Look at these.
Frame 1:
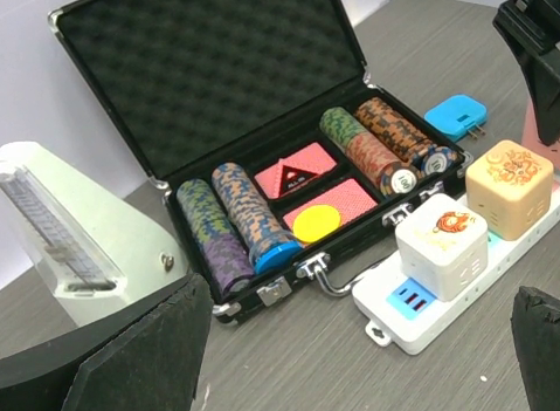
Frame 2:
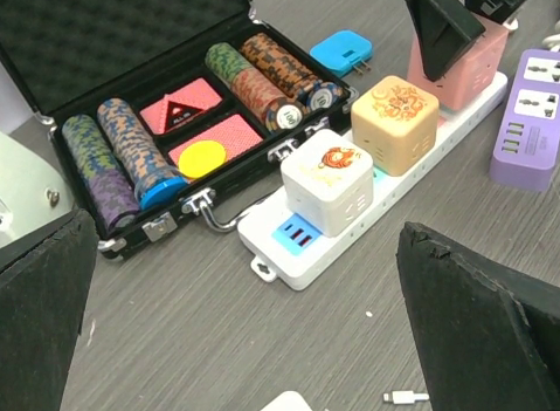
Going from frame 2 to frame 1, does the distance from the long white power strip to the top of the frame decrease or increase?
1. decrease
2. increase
2

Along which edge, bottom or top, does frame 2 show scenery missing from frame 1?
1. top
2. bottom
2

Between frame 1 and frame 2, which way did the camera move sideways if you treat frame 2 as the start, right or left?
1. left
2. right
1

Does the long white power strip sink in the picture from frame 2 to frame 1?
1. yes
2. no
1

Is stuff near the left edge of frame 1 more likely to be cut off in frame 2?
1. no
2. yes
2

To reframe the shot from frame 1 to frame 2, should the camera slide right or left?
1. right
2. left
1

